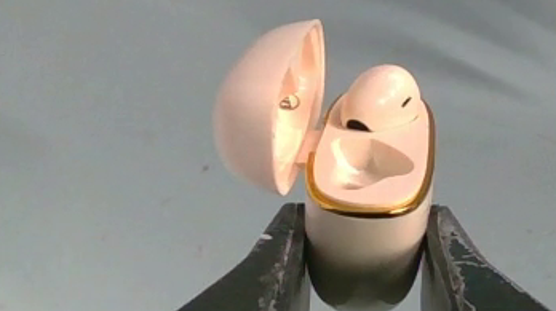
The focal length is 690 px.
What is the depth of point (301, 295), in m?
0.10
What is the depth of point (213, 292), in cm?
9.6
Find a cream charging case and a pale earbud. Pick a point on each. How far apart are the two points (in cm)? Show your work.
Cream charging case: pixel (283, 137), depth ≈ 11.9 cm
Pale earbud: pixel (382, 102), depth ≈ 13.9 cm
Difference across the image ≈ 1.8 cm
Depth difference = 13.9 − 11.9 = 2.0 cm
Distance = √(difference across the image² + depth difference²) = √(1.8² + 2.0²) = 2.7 cm
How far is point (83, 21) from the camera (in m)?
0.53
